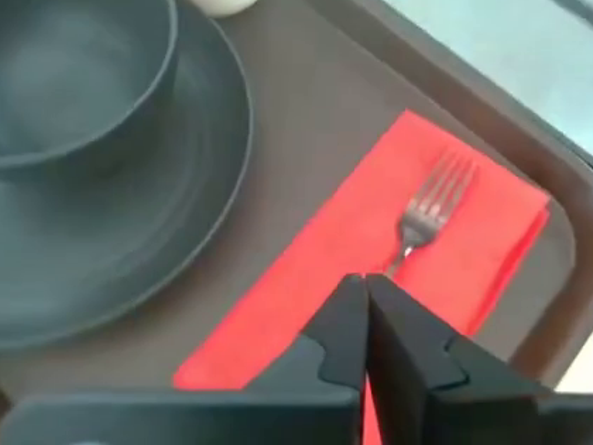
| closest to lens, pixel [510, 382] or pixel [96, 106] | pixel [510, 382] |
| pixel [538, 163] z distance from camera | 12 inches |
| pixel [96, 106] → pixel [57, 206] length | 3 inches |
